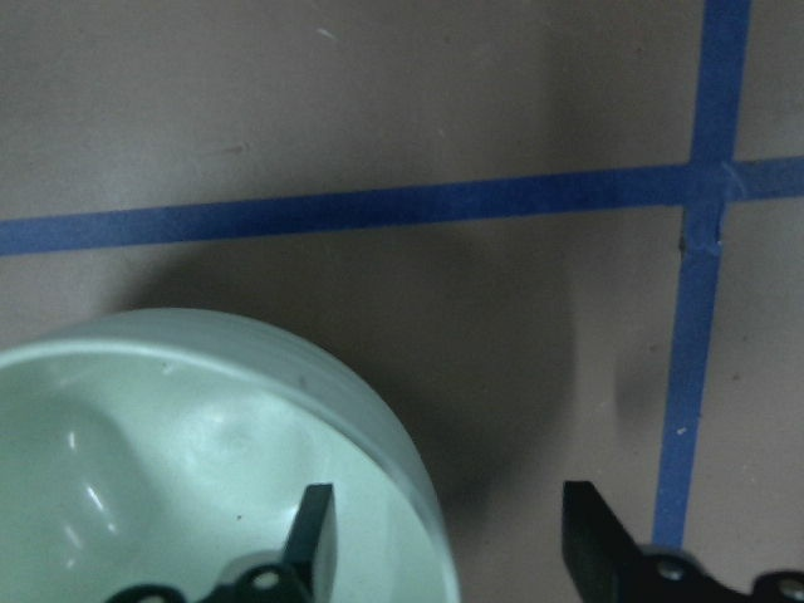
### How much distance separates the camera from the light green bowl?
18.5cm

